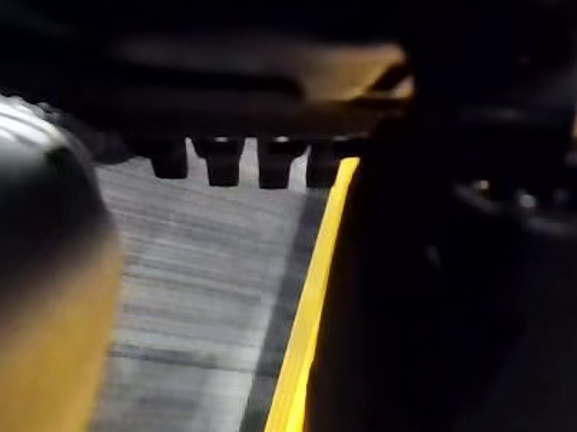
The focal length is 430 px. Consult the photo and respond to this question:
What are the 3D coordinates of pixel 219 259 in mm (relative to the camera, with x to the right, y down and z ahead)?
(-108, 71, 670)

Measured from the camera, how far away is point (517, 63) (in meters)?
0.054

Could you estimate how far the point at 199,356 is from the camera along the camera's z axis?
0.669 metres

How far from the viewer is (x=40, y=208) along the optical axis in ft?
0.283

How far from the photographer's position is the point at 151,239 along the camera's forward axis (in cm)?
62.1

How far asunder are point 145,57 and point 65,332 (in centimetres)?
5.4

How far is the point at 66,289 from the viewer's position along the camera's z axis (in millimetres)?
82

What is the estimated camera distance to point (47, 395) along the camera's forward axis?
72 mm

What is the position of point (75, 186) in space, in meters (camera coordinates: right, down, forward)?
(-0.053, -0.007, 0.102)

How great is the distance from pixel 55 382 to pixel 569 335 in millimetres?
79

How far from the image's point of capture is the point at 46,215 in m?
0.086

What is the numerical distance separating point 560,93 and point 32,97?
0.230 ft

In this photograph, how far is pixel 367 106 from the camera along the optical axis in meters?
0.063

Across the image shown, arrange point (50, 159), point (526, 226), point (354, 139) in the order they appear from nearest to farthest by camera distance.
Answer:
1. point (526, 226)
2. point (354, 139)
3. point (50, 159)

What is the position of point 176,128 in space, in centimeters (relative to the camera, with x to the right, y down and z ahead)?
(-1.8, -1.4, 6.7)

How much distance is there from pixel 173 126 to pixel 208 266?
2.012 ft

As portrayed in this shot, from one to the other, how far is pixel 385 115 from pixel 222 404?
718 millimetres

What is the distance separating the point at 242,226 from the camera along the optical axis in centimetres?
68.1

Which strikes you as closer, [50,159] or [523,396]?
[523,396]

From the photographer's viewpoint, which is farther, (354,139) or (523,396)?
(354,139)

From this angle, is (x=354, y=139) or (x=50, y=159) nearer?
(x=354, y=139)

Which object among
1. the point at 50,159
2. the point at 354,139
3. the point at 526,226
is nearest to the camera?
the point at 526,226

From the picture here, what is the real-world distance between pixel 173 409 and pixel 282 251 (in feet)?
1.002
